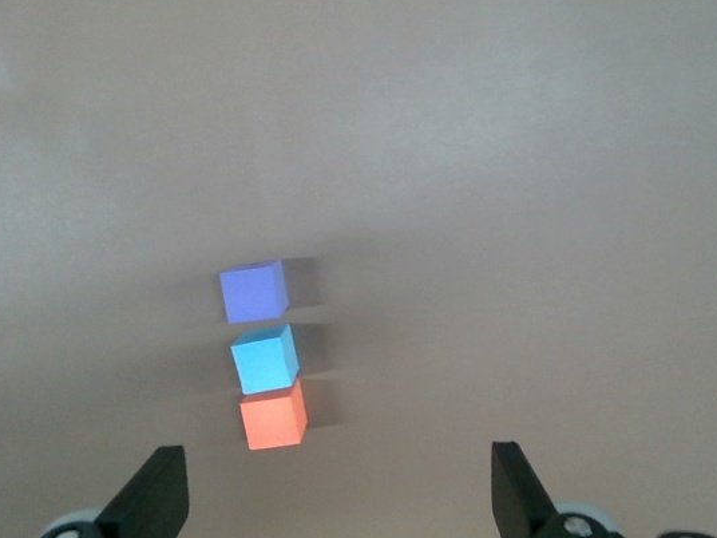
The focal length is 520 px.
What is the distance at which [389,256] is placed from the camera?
64.1 cm

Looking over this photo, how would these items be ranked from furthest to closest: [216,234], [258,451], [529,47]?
[258,451] → [216,234] → [529,47]

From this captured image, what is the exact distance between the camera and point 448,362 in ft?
2.17

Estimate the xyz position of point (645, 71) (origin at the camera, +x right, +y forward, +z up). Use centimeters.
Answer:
(33.4, 58.5, 23.0)

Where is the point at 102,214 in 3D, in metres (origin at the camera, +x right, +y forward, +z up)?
(-0.318, 0.650, 0.067)

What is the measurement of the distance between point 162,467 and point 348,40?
22.02 inches

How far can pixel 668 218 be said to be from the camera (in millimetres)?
614

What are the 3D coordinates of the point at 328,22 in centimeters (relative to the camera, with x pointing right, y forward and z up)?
(-3.5, 59.5, 28.6)

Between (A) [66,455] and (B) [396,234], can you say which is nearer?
(B) [396,234]

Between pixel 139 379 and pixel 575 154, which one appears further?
pixel 139 379

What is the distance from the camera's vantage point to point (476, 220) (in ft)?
2.06

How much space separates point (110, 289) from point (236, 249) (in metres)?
0.17

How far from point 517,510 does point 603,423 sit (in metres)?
0.63

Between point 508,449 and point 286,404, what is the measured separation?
50.7cm

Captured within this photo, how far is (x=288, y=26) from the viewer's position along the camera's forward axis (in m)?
0.60

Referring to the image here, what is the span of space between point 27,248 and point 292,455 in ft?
1.42

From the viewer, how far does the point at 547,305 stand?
25.24 inches

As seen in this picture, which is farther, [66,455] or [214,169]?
[66,455]

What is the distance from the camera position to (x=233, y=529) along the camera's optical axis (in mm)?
720

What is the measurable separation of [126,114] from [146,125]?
0.088 feet

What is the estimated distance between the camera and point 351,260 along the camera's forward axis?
0.64 metres

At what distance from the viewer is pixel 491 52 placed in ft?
1.94

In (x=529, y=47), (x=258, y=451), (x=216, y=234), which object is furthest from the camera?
(x=258, y=451)
